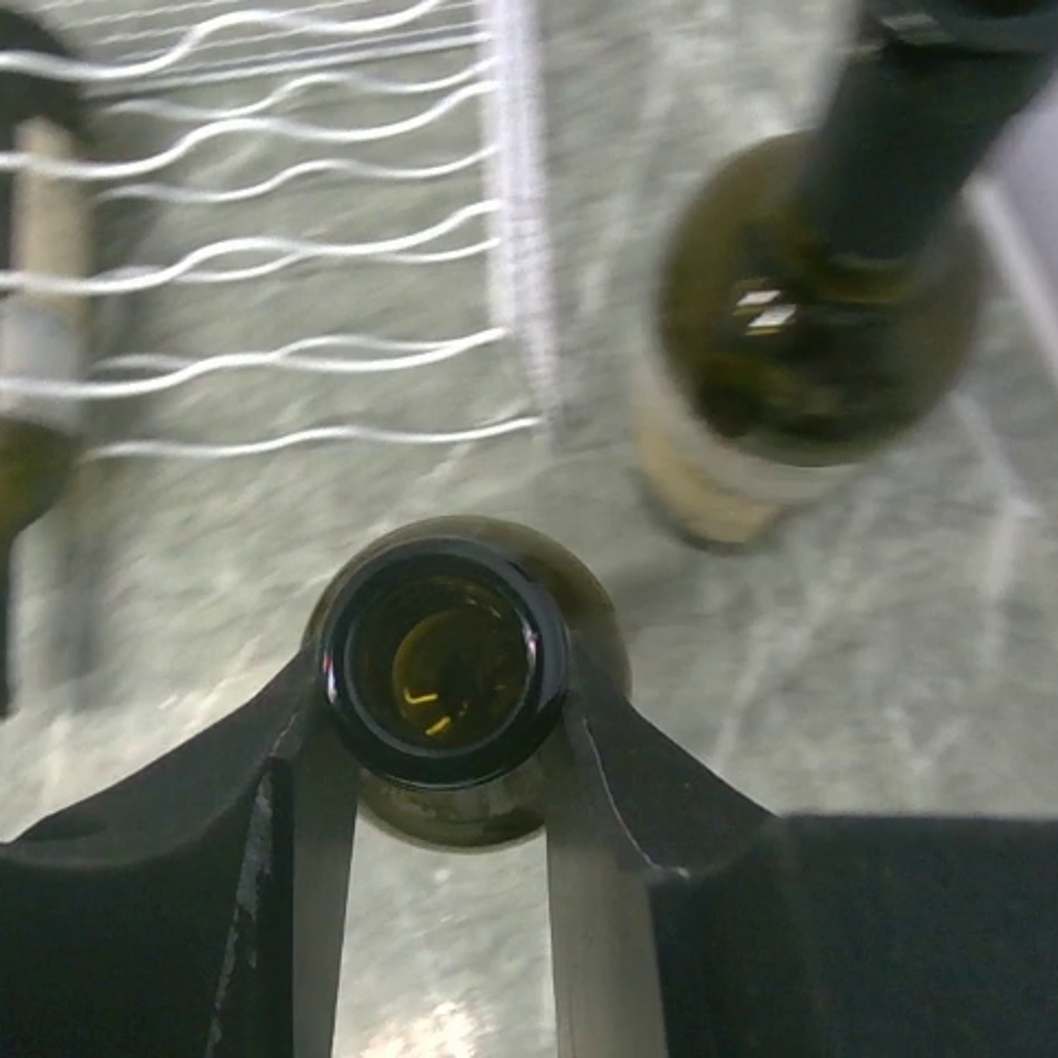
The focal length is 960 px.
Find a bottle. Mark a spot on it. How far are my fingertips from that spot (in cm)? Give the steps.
Where the fingertips would meet: at (454, 645), depth ~ 14.9 cm
Bottle: at (821, 265), depth ~ 16.7 cm
Ahead = object depth - fingertip depth = 16.7 - 14.9 = 1.8 cm
Right of the fingertips ~ 6.4 cm
Down from the fingertips ~ -6.4 cm
Distance = sqrt(ahead**2 + right**2 + down**2) = sqrt(1.8**2 + 6.4**2 + (-6.4)**2) = 9.2 cm
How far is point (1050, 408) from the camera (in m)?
0.381
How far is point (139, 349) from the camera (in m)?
0.436
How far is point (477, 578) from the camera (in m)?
0.118
